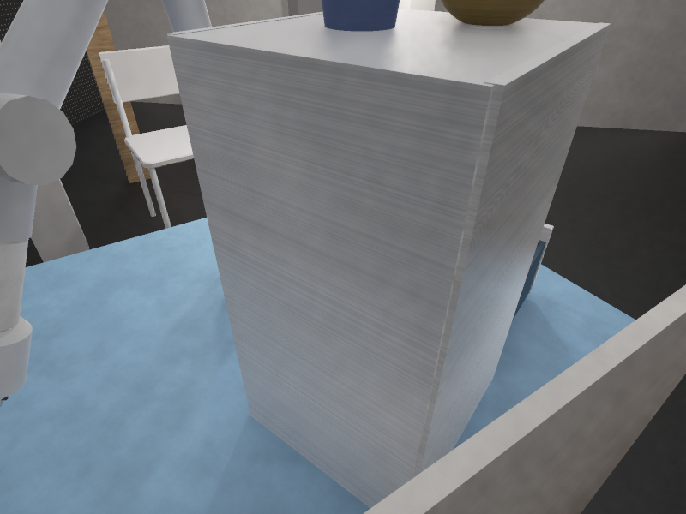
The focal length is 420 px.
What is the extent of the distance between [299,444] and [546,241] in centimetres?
50.6

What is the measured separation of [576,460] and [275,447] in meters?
0.371

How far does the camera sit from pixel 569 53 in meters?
0.264

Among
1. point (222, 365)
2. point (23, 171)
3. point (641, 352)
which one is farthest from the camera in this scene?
point (222, 365)

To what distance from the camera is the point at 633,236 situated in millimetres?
2210

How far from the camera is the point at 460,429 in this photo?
52.4cm

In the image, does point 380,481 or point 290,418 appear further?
point 290,418

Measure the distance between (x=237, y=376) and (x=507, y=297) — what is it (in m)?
0.405

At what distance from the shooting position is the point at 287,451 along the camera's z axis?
1.744 ft

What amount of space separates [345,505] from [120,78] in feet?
7.044

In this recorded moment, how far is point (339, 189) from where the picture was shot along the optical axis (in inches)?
10.58

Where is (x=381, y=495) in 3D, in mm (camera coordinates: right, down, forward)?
(41, 255, 444)

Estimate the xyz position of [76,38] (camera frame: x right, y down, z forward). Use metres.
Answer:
(-0.202, -0.166, 0.315)

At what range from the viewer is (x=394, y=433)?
36.9 cm

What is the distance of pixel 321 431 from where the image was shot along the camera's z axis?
458 millimetres

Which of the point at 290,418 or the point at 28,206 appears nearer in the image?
the point at 28,206

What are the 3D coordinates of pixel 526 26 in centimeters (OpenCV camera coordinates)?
(14.8, -18.6, 33.6)

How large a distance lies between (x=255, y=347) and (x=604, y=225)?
2418mm

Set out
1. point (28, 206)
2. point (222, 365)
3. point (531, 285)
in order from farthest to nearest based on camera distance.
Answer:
point (531, 285) > point (222, 365) > point (28, 206)

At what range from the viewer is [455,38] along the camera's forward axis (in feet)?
0.943

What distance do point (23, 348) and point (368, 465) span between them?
1.079 ft

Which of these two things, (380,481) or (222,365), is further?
(222,365)

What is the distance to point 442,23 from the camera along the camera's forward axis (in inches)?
13.88
